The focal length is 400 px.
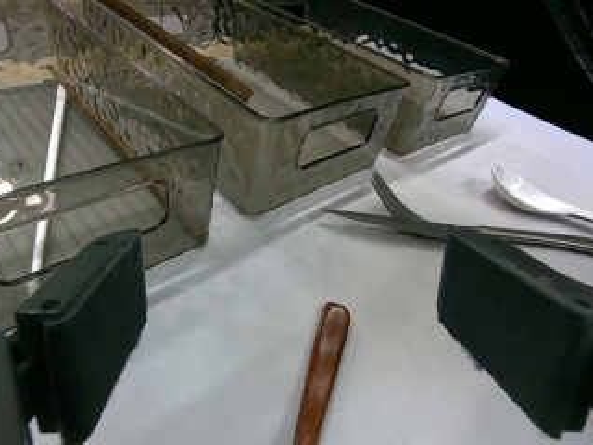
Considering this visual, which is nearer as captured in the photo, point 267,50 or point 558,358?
point 558,358

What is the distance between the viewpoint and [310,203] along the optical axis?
0.998ft

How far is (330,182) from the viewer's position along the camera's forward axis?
0.322m

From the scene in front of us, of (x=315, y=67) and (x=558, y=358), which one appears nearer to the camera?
(x=558, y=358)

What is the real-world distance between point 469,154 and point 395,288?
0.747 feet

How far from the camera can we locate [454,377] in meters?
0.217

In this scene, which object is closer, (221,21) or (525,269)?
(525,269)

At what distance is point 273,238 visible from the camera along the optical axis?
267 mm

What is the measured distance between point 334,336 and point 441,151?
272mm

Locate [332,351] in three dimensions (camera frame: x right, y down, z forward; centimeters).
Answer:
(1.8, 6.5, 20.5)

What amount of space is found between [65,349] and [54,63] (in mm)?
387

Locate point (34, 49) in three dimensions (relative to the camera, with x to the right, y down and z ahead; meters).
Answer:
(-0.233, -0.155, 0.336)

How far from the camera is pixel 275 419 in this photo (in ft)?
0.583

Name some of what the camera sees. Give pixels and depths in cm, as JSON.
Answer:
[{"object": "fork", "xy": [393, 204], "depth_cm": 30.6}, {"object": "wooden spoon", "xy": [323, 366], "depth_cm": 19.7}]

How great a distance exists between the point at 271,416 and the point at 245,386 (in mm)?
18

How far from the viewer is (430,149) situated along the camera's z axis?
16.23 inches

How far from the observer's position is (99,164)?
282mm

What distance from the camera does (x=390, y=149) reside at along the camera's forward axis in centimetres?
38.3
